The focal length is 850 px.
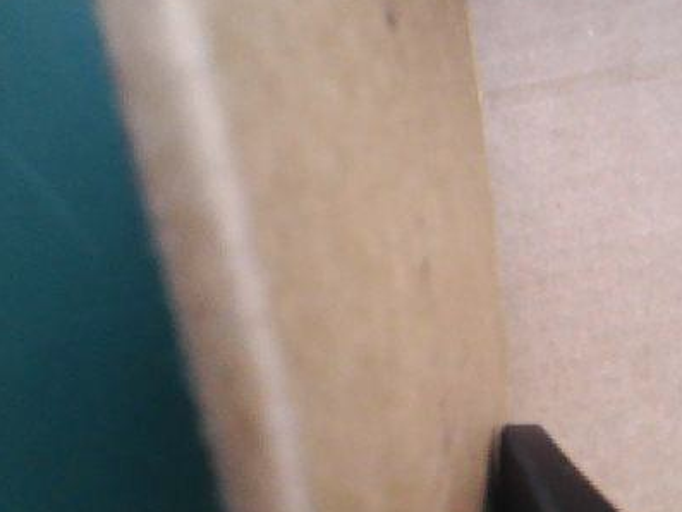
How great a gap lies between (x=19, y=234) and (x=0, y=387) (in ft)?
0.090

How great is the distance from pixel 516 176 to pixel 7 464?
10.2 centimetres

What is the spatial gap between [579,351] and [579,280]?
1.3cm

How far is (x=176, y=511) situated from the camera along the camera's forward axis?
0.157 m

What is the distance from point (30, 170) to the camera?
0.472 feet

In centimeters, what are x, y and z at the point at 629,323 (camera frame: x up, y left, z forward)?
(-1.2, -5.1, 14.8)

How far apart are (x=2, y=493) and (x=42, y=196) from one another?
54 mm

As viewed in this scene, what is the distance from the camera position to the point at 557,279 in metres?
0.146

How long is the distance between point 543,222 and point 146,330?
0.233 feet

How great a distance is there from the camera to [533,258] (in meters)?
0.145

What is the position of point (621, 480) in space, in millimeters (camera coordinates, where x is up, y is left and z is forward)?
(-42, -52, 154)

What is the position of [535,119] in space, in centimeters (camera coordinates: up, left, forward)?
(2.3, -3.2, 14.1)

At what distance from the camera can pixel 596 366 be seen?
0.149m

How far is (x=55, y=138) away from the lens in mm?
143

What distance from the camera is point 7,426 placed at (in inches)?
6.04

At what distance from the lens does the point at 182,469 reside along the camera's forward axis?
155 mm

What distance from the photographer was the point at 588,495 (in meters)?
0.093

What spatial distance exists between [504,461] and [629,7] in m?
0.078
